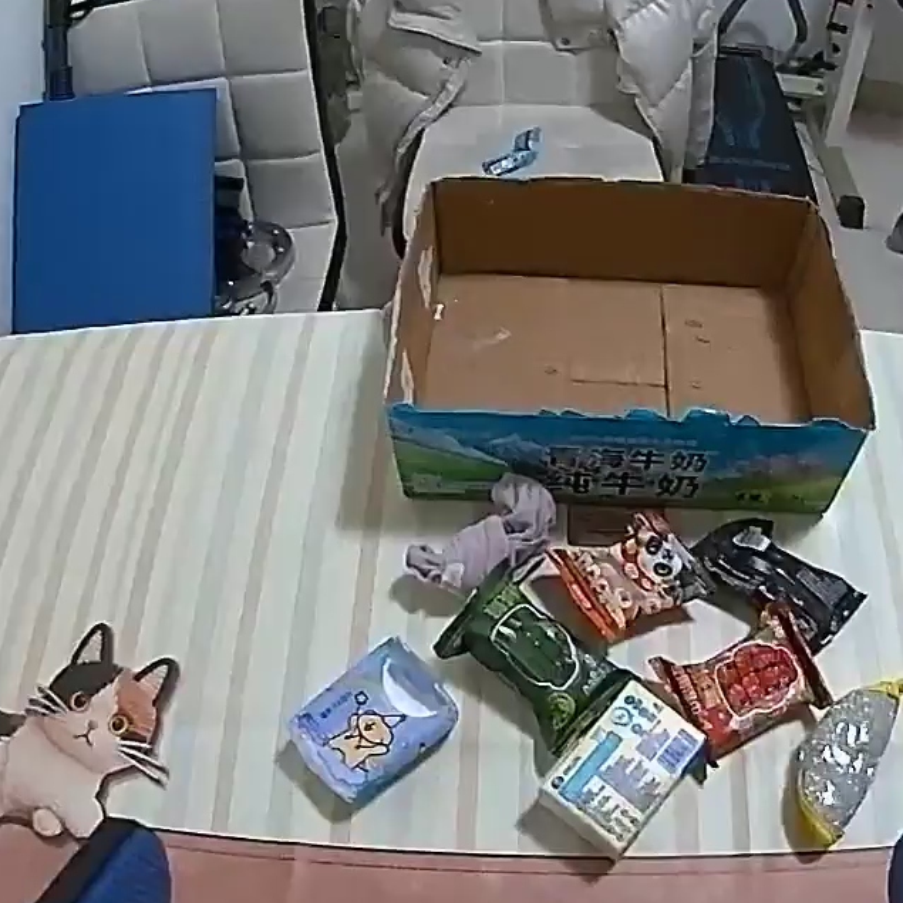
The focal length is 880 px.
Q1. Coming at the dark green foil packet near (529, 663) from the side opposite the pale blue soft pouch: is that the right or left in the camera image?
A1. right

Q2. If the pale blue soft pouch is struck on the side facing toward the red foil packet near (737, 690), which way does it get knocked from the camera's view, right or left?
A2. left

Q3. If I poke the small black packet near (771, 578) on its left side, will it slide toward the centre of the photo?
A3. no

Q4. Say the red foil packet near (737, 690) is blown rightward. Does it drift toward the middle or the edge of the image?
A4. the edge

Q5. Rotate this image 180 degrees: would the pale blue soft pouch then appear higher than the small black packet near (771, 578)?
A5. yes

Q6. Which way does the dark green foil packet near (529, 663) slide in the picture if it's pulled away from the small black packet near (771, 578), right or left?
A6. left

